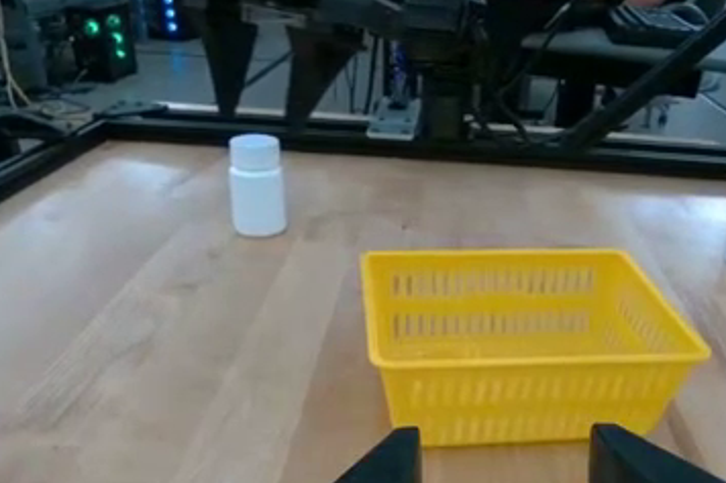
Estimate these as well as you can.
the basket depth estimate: 11 inches
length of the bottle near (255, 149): 3 inches
